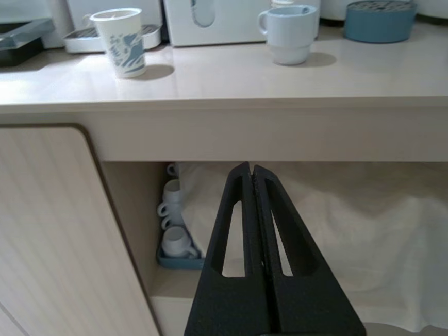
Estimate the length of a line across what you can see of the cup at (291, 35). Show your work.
Real span ≈ 7.6 cm
Endpoints: (267, 39), (316, 31)
Span in pixels = sqrt((316 - 267)^2 + (39 - 31)^2) = 50 px
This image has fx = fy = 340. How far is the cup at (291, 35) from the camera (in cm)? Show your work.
Distance = focal length * real span / span in pixels = 340 * 7.6 / 50 = 51.7 cm
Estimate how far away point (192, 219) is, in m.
0.785
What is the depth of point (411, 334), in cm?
78.7
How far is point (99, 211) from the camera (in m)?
0.604
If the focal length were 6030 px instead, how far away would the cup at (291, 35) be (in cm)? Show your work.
Distance = focal length * real span / span in pixels = 6030 * 7.6 / 50 = 916.6 cm
